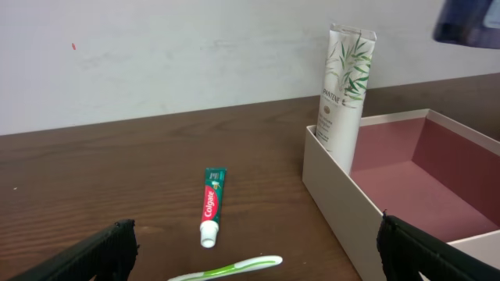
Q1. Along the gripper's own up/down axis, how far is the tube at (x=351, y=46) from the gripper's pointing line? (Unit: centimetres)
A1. 5 up

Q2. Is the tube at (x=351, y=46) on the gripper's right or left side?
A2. right

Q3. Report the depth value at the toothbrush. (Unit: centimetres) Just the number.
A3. 26

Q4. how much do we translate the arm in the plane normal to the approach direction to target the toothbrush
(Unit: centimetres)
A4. 1 to the right and 16 down

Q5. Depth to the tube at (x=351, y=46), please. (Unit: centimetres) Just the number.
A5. 25

